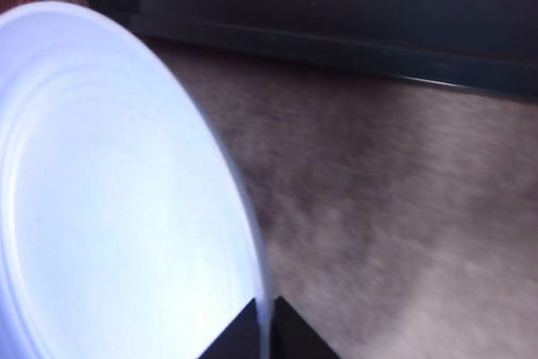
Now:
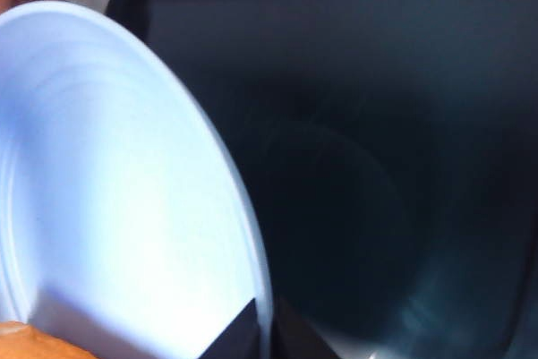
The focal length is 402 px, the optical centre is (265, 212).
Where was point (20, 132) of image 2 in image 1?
out of view
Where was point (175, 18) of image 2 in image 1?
out of view
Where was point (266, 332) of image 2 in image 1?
on the gripper
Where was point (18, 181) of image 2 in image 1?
out of view
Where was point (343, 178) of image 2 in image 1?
out of view
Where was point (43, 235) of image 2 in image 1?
out of view
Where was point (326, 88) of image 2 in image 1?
out of view
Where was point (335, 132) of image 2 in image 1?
out of view
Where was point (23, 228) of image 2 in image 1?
out of view
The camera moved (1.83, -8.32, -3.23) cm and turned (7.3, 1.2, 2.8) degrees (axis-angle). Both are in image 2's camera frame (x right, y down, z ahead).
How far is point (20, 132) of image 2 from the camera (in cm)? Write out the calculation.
Match in image 1: out of view, so can't triangulate
Estimated depth ≈ 17.8 cm
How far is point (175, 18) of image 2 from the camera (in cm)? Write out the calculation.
Match in image 1: out of view, so can't triangulate
Estimated depth ≈ 23.5 cm
